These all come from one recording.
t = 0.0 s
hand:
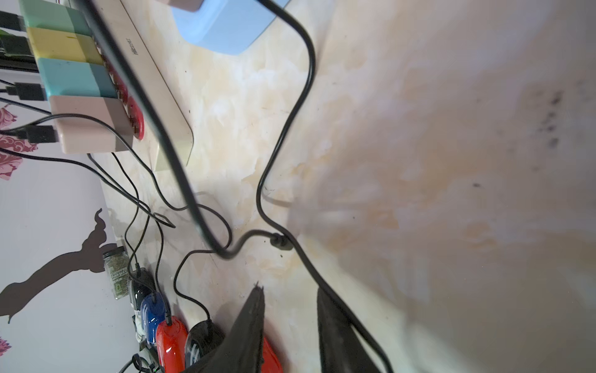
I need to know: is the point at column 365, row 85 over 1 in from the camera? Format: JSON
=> {"value": true}
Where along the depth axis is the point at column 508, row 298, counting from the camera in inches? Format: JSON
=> {"value_in": 2.7}
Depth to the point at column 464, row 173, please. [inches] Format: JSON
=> {"value_in": 2.8}
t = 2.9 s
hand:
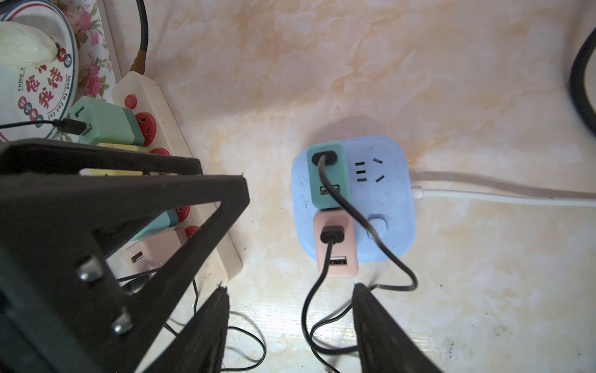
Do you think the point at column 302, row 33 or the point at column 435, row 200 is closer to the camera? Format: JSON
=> {"value": "point at column 435, row 200"}
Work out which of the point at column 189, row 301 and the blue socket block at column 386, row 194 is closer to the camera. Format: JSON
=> {"value": "blue socket block at column 386, row 194"}
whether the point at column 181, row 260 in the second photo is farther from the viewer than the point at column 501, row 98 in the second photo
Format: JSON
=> {"value": false}
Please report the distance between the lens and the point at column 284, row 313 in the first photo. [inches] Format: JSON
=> {"value_in": 5.8}
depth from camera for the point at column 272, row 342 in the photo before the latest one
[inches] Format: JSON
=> {"value_in": 6.5}
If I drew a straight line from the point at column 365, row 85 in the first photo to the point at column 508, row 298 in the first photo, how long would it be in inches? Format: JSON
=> {"value_in": 3.3}
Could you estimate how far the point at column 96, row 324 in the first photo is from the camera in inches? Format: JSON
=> {"value_in": 23.7}
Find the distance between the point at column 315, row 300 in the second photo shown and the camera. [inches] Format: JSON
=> {"value_in": 8.4}
